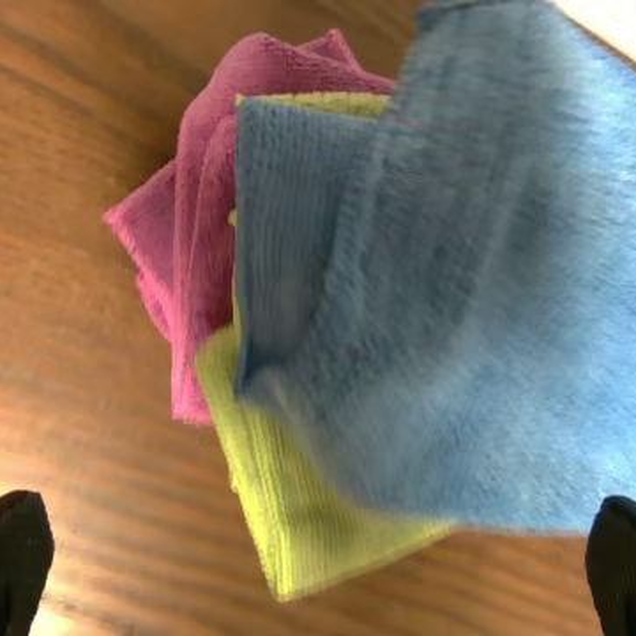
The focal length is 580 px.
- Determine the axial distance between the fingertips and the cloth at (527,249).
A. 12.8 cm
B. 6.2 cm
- B. 6.2 cm
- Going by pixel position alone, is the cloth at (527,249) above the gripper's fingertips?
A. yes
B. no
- A. yes
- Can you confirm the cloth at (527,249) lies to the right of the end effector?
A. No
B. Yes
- B. Yes
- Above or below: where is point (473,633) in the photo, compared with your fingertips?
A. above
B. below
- B. below
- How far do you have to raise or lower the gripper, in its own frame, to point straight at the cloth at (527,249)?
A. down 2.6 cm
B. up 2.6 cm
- B. up 2.6 cm
